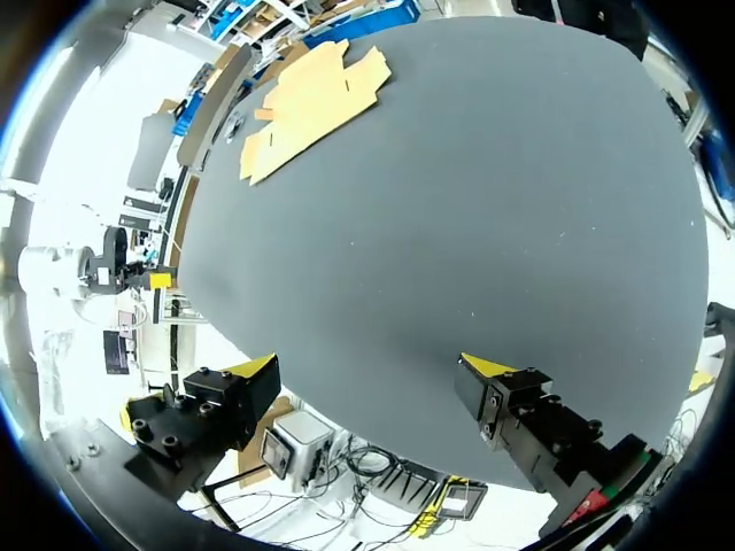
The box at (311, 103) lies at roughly 366 millimetres from the camera.
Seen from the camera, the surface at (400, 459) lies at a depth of 813 millimetres.
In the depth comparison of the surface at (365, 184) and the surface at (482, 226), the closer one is the surface at (482, 226).
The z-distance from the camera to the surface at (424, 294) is 227 millimetres.
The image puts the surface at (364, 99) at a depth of 295 millimetres.
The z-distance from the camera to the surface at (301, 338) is 299 millimetres.
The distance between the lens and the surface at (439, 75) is 241 millimetres.
